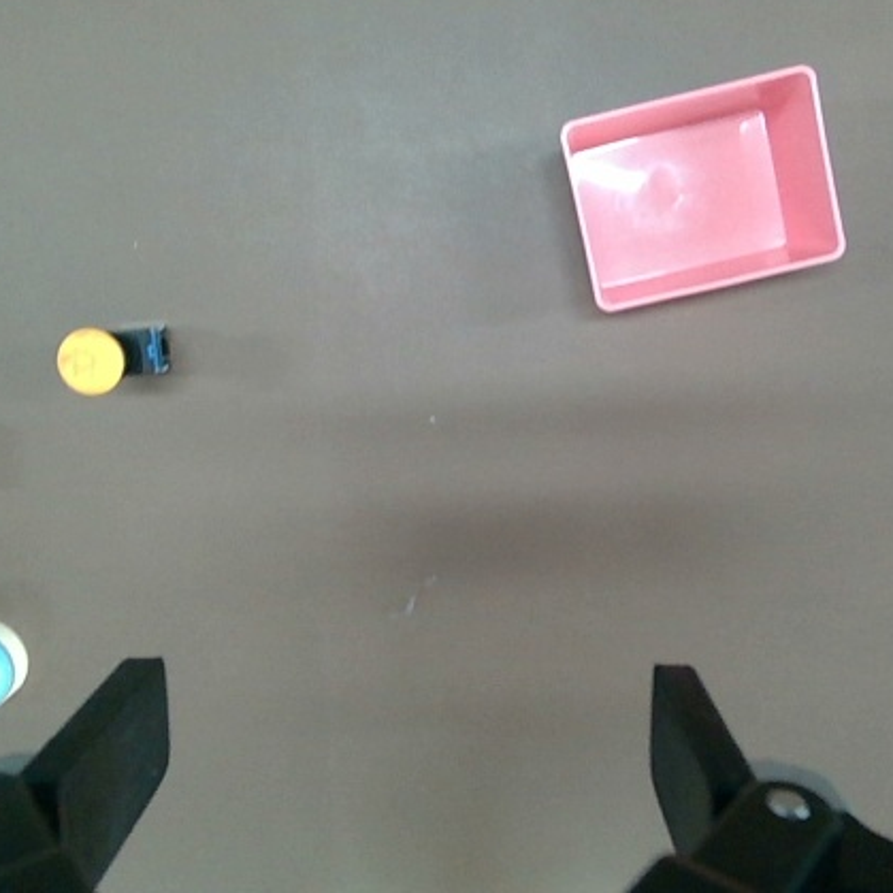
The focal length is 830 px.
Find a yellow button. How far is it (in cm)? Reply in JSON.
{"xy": [90, 359], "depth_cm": 47.8}
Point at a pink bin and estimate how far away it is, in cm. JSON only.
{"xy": [706, 190], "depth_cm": 52.7}
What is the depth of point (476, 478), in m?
0.56
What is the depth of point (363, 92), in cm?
52.7
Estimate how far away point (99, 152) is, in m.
0.54
